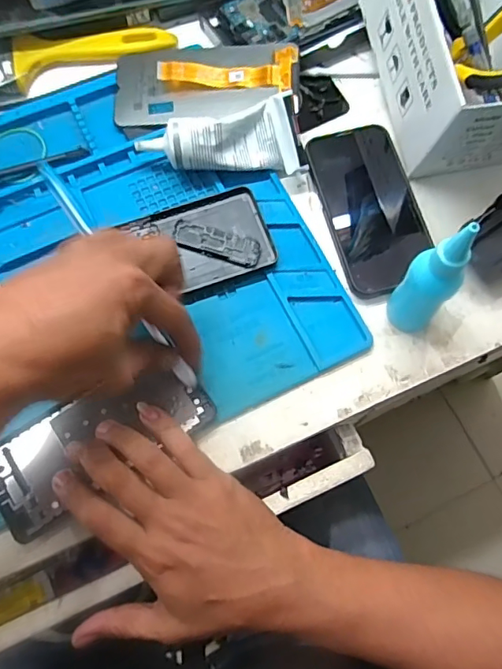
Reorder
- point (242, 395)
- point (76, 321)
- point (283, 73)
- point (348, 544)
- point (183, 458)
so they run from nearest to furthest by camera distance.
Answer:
1. point (76, 321)
2. point (183, 458)
3. point (242, 395)
4. point (283, 73)
5. point (348, 544)

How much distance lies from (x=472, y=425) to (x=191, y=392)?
910mm

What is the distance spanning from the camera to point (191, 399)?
0.373 metres

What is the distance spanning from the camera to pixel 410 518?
1.092 m

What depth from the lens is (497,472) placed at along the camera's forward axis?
1.062 metres

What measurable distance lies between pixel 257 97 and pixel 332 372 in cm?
24.2

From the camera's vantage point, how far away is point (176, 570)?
0.318 m

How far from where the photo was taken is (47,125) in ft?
1.498

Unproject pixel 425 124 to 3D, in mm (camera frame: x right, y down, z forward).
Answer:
(136, -163, 406)

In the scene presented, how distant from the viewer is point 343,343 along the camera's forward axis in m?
0.393

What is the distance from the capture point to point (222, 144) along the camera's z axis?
16.51 inches

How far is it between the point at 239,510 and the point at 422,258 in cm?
20.6

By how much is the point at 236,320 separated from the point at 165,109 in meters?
0.198

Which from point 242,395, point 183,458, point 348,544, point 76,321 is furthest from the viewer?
point 348,544

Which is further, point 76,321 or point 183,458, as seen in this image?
point 183,458

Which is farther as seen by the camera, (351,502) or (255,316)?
(351,502)

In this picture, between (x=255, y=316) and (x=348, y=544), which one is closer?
(x=255, y=316)

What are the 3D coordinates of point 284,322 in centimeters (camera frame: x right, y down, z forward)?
(2.6, -0.9, 39.7)

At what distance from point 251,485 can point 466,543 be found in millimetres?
813

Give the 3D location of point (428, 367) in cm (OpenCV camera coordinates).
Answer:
(13.7, 2.6, 39.0)

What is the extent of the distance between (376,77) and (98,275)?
0.334m

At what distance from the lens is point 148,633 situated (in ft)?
1.080

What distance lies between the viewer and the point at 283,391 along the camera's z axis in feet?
1.251
